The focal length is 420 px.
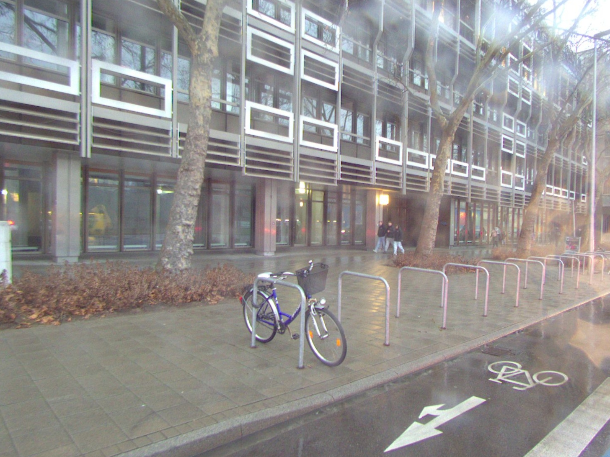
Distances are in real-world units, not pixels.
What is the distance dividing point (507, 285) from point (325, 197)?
520 inches

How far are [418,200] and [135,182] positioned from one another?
18213 mm

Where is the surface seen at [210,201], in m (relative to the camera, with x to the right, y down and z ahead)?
(-4.59, -1.25, 20.09)

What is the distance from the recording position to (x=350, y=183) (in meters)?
20.1

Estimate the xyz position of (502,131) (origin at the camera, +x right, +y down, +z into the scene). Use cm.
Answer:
(1395, -660, 2972)

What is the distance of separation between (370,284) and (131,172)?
34.4ft

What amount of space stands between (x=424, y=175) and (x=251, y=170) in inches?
474

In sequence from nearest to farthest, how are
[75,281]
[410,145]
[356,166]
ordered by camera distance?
[75,281]
[356,166]
[410,145]

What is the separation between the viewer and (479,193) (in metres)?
29.5

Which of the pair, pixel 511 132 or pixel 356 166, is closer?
pixel 356 166

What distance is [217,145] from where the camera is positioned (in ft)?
48.3

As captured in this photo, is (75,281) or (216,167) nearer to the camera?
(75,281)

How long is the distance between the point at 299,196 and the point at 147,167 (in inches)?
431

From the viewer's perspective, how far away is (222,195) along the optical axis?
737 inches

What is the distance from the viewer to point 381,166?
19.8m

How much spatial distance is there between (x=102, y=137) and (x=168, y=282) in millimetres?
6598

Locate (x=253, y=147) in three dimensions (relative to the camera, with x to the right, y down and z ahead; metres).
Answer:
(-1.86, -2.80, 14.95)

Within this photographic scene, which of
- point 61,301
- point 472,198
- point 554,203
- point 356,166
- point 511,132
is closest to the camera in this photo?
point 61,301

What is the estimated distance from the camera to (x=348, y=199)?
28681 millimetres

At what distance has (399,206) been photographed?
28.5 meters

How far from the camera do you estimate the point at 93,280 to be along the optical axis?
286 inches

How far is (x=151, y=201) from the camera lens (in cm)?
1634
